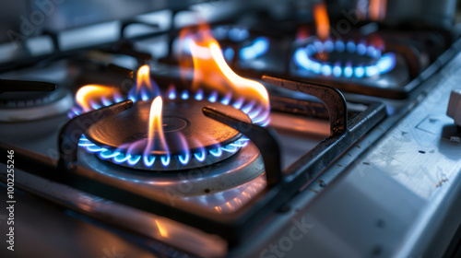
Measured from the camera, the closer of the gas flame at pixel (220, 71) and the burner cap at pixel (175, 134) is the burner cap.
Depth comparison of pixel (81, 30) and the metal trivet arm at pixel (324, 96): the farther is pixel (81, 30).
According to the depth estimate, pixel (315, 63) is 53.1cm from the camera.
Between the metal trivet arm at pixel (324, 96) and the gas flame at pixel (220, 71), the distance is 8.4cm.
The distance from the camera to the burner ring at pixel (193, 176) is 35.2cm.
